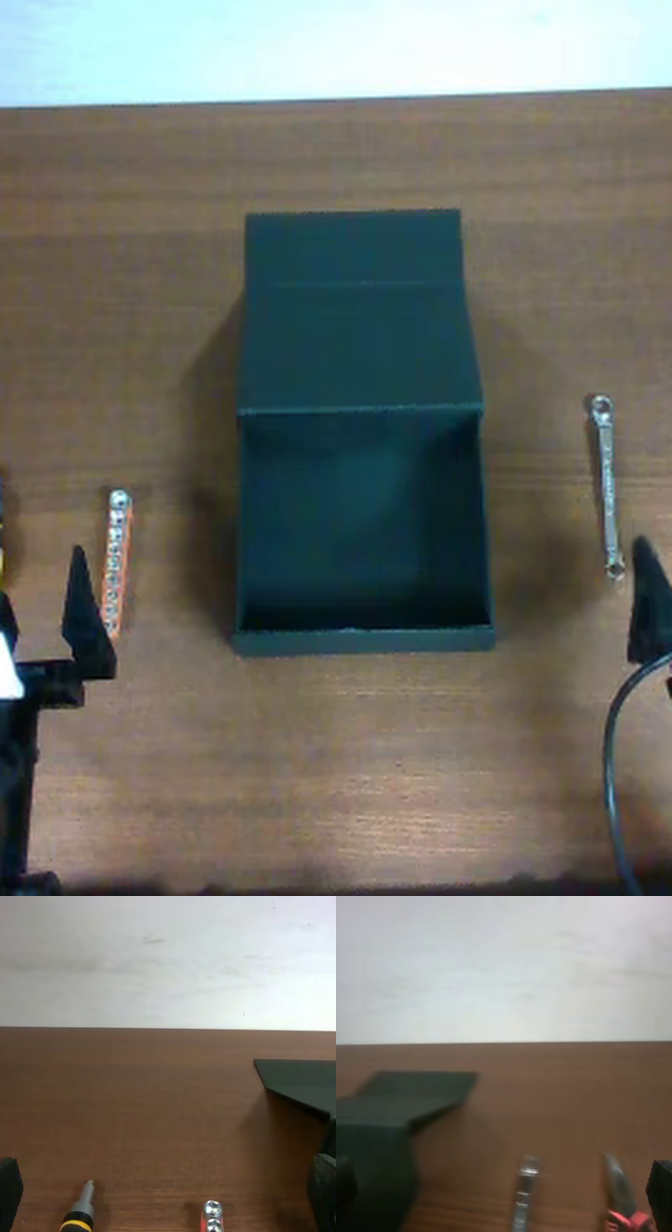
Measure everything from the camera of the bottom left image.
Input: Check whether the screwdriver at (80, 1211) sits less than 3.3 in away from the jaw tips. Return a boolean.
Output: false
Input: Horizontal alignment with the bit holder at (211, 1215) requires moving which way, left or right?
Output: right
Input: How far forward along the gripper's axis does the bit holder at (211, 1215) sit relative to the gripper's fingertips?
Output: approx. 96 mm
